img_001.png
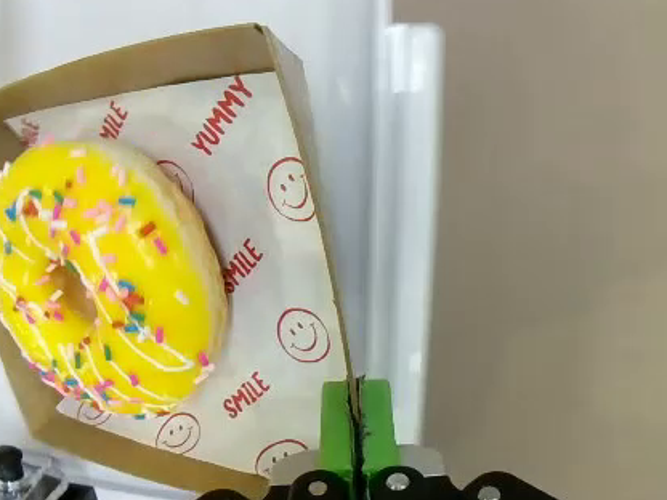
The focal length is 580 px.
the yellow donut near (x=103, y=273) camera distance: 14.2 cm
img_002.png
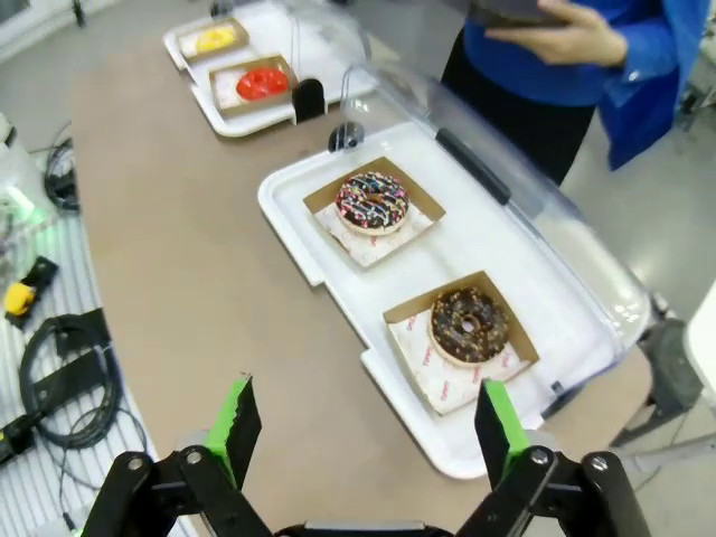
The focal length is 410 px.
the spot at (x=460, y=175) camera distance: 58.8 cm
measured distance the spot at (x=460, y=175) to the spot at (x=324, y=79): 31.3 cm
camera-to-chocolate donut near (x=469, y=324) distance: 44.8 cm
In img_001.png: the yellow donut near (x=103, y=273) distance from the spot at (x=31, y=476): 11.8 cm
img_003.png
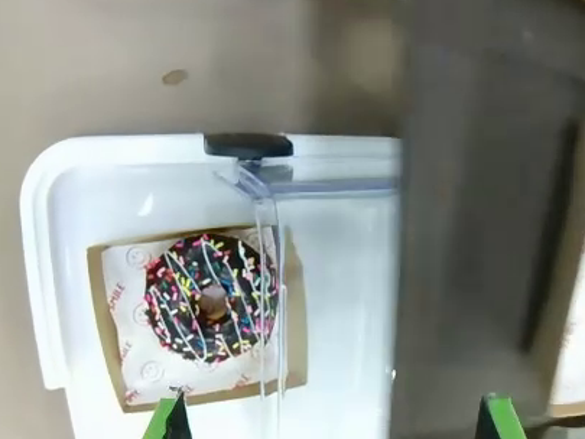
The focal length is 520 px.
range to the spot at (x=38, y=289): 33.3 cm
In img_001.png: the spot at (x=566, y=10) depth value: 17.7 cm
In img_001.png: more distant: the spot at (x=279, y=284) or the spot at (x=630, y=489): The spot at (x=630, y=489)
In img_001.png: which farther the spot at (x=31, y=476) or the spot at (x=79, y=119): The spot at (x=31, y=476)
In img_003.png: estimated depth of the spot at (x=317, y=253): 38.9 cm
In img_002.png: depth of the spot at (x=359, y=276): 49.3 cm
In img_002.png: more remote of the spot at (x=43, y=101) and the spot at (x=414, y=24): The spot at (x=414, y=24)
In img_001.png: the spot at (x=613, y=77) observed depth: 18.2 cm
